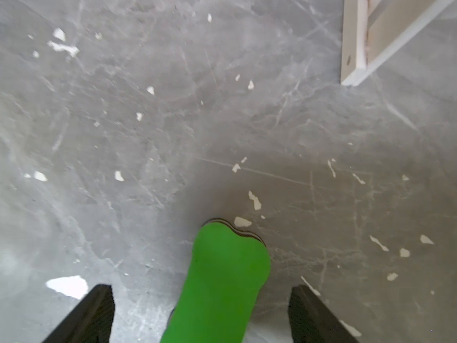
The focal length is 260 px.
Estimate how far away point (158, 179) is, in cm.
16.4
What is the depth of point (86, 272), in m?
0.160
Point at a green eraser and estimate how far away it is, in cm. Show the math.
Location: (231, 260)
Endpoints: (181, 293), (250, 316)
Span in the image = √((250 - 181)² + (316 - 293)²) = 73 px
Physical span ≈ 3.5 cm
Distance from the camera = focal length × physical span / span in the image = 260 × 3.5 / 73 = 12.5 cm
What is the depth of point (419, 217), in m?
0.142
